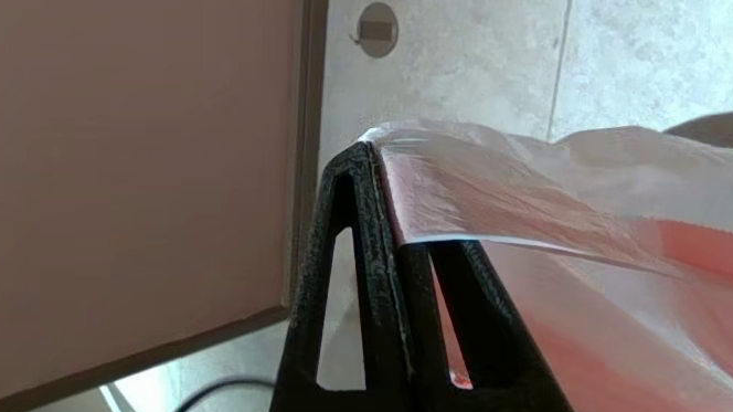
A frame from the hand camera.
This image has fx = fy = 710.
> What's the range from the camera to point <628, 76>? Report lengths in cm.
roughly 61.4 centimeters
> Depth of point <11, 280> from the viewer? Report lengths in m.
roughly 0.675 meters
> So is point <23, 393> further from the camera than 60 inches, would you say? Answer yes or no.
no
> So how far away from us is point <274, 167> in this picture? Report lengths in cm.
roughly 88.7 centimeters
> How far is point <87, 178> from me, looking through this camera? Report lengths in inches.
roughly 27.8 inches
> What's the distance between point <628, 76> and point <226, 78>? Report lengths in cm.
roughly 41.9 centimeters
